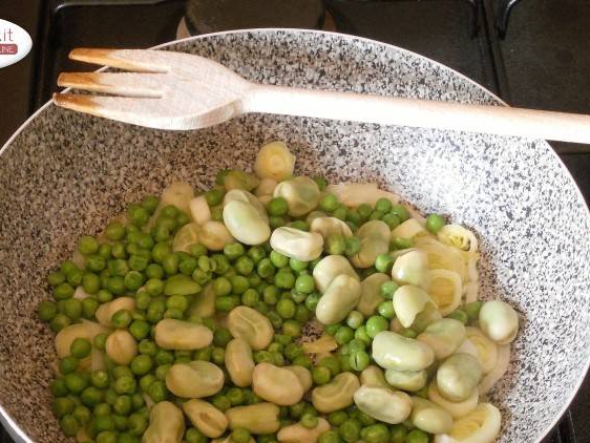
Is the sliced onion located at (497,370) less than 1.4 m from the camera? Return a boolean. true
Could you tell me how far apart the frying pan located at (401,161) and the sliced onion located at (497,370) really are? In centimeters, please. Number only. 12.2
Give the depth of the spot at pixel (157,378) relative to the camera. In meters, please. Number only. 0.585
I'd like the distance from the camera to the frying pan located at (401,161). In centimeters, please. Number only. 65.0
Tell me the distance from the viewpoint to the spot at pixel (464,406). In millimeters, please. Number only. 574
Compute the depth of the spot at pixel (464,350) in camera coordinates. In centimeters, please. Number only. 58.7
